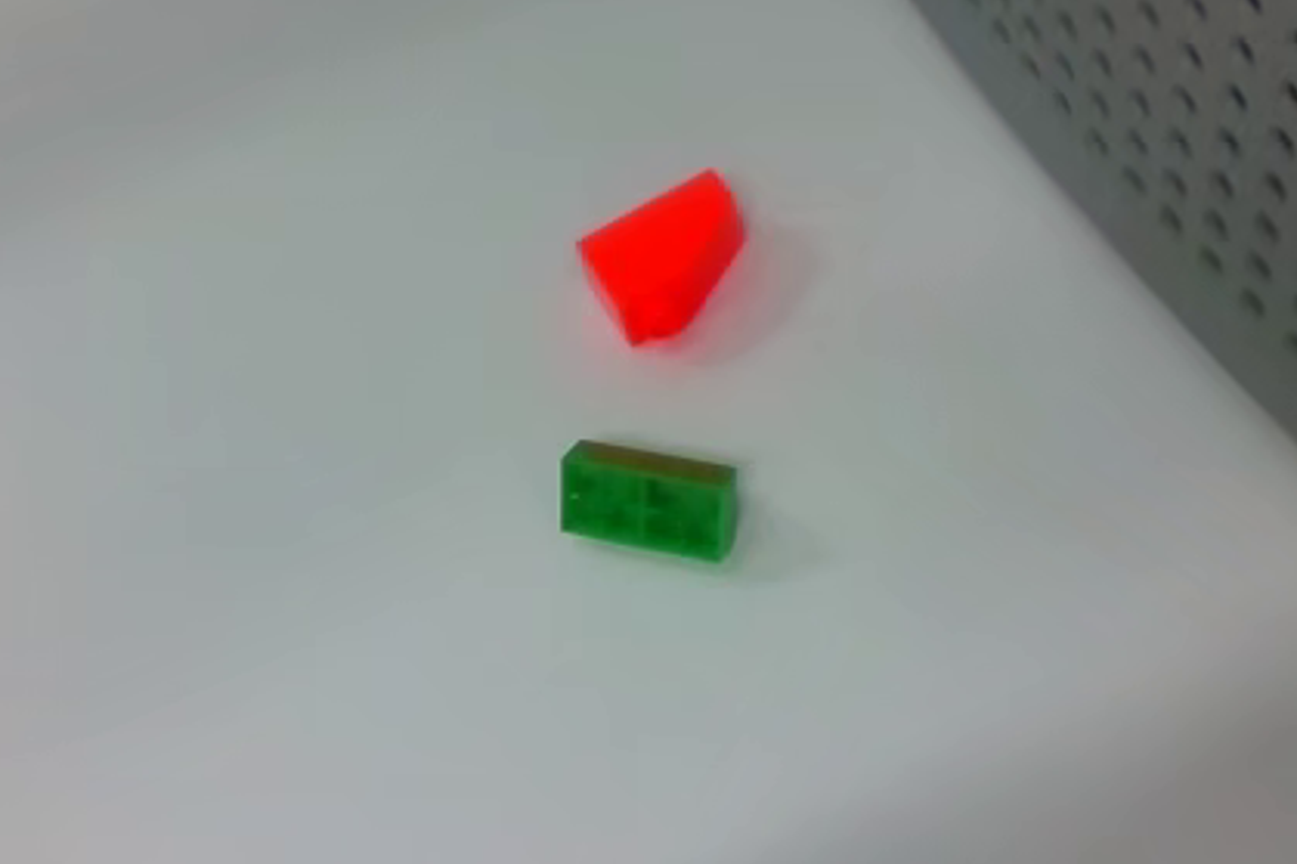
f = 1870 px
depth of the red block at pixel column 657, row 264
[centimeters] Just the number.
36.5
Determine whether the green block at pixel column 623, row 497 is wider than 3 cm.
nope
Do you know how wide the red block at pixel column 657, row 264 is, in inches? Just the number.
1.2
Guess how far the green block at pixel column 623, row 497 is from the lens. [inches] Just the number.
13.6
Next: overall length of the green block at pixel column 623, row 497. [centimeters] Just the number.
3.3
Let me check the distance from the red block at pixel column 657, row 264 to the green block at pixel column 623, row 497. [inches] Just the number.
1.9
